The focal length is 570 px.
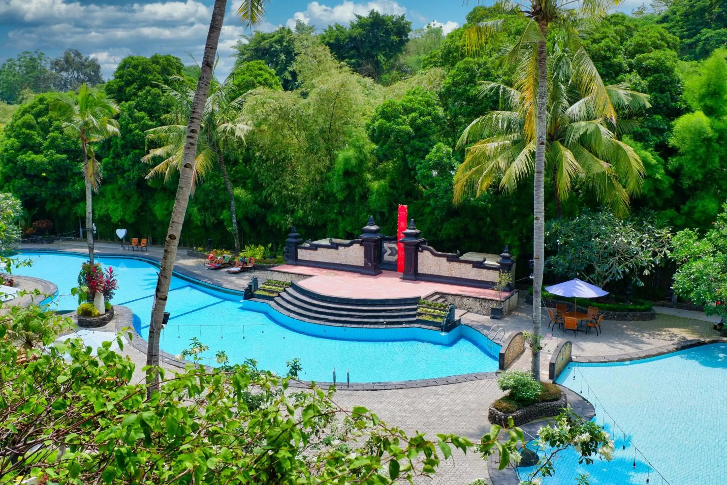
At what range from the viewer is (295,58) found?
43000 millimetres

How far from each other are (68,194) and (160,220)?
21.3 feet

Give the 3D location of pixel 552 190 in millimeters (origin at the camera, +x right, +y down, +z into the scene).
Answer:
(6672, -1817, 20062)

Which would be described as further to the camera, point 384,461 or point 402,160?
point 402,160

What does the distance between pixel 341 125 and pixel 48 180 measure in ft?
59.1

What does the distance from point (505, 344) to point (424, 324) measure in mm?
3915

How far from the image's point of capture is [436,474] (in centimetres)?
929

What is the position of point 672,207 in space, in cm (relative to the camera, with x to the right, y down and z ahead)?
(1019, -115, 1875)

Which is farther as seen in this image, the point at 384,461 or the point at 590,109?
the point at 590,109

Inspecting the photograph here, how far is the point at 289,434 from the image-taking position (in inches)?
144

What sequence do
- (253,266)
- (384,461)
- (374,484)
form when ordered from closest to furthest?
(374,484)
(384,461)
(253,266)

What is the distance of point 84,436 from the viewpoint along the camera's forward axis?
4031 mm

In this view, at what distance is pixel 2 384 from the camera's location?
4.82 meters

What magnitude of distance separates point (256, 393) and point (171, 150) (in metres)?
17.6

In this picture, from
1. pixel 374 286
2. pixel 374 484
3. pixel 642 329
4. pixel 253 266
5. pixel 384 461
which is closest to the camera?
pixel 374 484

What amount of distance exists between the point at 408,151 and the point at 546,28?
36.2 ft

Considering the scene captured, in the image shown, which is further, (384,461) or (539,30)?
(539,30)

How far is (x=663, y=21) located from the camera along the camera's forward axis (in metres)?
35.0

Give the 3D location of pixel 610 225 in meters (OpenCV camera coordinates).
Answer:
(7.54, -0.51, 17.39)

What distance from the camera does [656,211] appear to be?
18859 millimetres

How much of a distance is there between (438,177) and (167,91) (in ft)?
54.6

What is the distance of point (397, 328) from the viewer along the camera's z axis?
17.7m

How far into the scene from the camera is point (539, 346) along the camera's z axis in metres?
11.7
